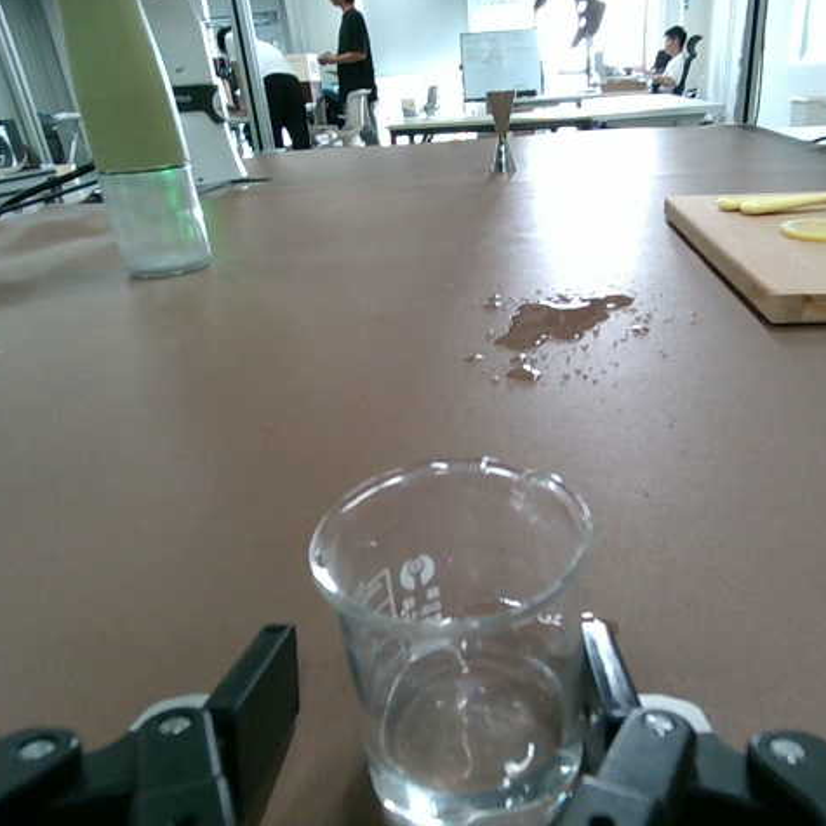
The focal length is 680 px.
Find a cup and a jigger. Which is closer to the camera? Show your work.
Cup: pixel (449, 564), depth ≈ 16.0 cm
Jigger: pixel (499, 99), depth ≈ 101.4 cm
Depths: 16.0 < 101.4
Answer: cup
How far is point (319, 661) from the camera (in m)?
0.169
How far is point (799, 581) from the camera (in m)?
0.185
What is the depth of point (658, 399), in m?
0.293
